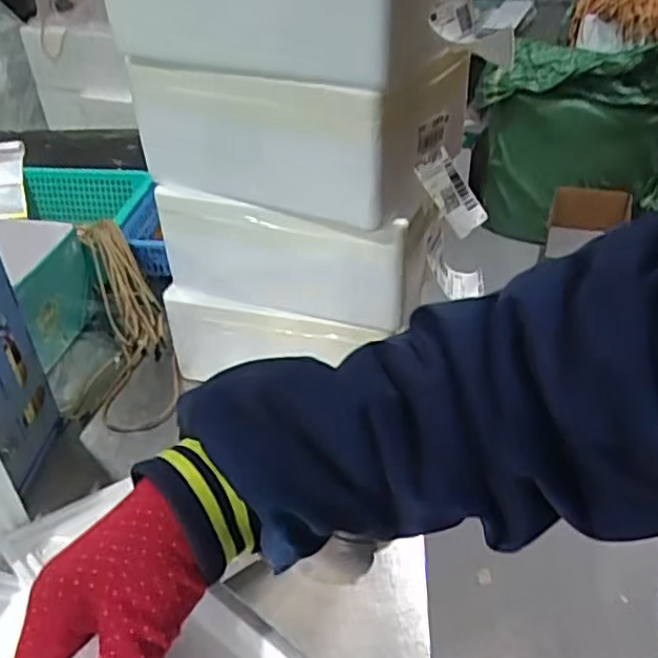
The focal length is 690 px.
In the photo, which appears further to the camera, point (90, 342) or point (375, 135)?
point (90, 342)

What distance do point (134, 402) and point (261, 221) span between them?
1.039ft

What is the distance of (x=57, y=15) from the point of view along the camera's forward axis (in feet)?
6.109

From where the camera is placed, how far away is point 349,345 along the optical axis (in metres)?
0.786

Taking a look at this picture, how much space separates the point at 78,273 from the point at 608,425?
842 mm

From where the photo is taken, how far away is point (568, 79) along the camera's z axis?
77.82 inches

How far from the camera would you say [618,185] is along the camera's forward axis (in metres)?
2.081

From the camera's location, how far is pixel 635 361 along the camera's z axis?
11.73 inches

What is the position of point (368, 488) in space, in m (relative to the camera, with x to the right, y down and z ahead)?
(0.019, 0.077, 0.330)

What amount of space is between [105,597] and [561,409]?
0.222 meters

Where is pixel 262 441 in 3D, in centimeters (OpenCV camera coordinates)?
(-3.1, 5.3, 32.2)

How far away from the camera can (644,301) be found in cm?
29.1

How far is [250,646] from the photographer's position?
35.2 centimetres

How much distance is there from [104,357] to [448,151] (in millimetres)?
539

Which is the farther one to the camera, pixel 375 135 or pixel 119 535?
pixel 375 135

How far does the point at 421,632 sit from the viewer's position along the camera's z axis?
2.040 feet

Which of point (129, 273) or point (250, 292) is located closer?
point (250, 292)

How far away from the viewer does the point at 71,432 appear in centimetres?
85.3

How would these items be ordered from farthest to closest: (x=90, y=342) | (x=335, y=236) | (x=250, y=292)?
(x=90, y=342) → (x=250, y=292) → (x=335, y=236)

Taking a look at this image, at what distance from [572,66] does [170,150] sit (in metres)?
1.616

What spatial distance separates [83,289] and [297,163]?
0.512 meters

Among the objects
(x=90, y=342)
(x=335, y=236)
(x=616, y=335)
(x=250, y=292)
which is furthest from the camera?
(x=90, y=342)

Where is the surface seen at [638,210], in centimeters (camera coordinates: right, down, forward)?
(93.5, -35.7, 209.8)
